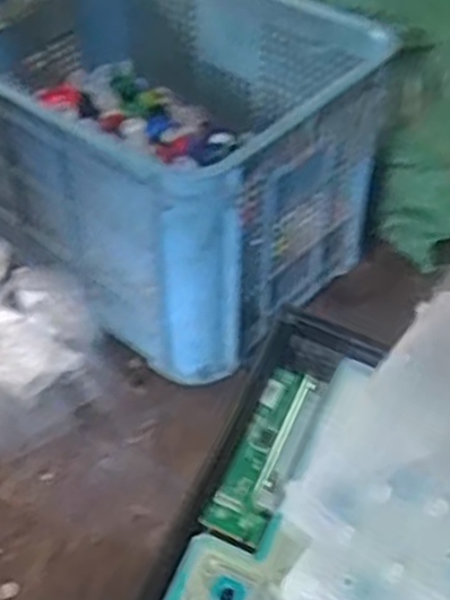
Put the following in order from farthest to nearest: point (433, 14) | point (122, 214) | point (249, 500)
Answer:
point (433, 14)
point (122, 214)
point (249, 500)

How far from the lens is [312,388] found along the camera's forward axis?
31.0 cm

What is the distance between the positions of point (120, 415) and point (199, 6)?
535 mm

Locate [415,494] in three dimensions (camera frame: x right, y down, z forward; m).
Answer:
(0.063, 0.065, 0.289)

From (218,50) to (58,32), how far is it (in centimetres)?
24.3

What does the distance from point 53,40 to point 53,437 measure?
0.577 meters

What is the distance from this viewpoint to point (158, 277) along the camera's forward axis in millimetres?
927

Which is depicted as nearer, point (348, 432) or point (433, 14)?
point (348, 432)

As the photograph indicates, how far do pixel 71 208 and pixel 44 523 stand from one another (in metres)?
0.344

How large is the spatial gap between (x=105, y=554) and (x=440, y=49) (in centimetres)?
72.5

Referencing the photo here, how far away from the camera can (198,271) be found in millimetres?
896

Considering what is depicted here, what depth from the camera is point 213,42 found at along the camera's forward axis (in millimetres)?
1141

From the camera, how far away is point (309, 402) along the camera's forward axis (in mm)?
307

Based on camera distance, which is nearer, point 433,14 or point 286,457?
point 286,457

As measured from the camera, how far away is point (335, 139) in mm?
932

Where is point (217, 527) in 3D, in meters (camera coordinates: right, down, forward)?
(-0.003, 0.076, 0.285)

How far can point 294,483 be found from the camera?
0.942ft

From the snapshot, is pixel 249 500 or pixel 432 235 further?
pixel 432 235

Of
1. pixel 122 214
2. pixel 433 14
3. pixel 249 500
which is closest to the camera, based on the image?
pixel 249 500

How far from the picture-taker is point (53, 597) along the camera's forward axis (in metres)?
0.830

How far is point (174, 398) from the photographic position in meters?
1.026

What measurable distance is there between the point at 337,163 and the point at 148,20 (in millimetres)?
388

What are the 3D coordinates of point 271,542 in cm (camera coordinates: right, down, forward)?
(1.5, 8.0, 28.3)
